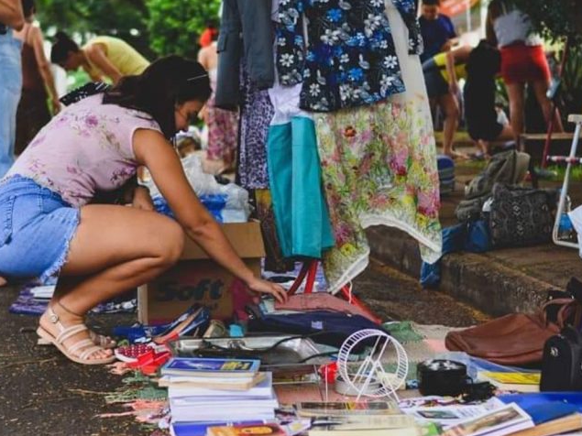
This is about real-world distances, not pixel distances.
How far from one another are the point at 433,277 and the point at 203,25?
66.8 ft

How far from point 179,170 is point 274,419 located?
3.77 ft

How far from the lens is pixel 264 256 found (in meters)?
4.36

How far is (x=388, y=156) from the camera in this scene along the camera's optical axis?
4.40m

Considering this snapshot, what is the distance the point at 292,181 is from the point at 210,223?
0.59 m

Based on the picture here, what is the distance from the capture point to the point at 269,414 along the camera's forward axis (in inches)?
116

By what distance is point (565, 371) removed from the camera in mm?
3143

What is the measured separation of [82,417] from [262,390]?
0.59 m

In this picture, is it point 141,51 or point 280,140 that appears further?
point 141,51

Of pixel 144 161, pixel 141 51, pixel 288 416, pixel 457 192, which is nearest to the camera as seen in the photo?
pixel 288 416

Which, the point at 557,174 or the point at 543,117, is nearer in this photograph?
the point at 557,174

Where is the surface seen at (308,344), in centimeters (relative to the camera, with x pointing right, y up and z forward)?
(6, -44, 351)

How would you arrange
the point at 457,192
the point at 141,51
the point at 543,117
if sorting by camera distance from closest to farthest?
the point at 457,192
the point at 543,117
the point at 141,51

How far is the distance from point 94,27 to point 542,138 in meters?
24.9

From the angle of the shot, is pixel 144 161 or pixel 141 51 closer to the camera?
pixel 144 161

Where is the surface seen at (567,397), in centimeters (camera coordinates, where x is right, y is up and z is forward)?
(85, -55, 306)

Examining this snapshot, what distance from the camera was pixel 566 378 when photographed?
10.3ft

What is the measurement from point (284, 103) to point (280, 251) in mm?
656

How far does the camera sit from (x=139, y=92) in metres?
3.81

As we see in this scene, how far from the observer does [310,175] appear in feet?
13.8

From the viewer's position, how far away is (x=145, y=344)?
12.9 ft

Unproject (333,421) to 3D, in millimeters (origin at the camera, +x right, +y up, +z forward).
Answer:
(121, -586, 2878)

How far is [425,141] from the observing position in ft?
14.3
